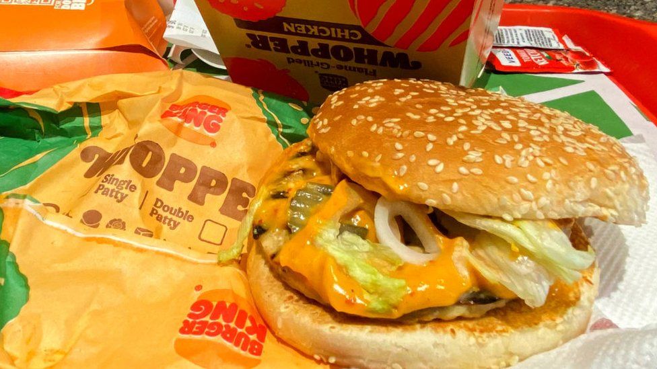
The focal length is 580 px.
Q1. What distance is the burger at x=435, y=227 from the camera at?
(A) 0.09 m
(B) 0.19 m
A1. (B)

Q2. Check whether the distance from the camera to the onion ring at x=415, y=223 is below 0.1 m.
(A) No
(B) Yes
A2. (A)

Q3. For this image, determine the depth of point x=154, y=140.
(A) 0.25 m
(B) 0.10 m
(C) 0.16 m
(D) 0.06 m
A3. (A)

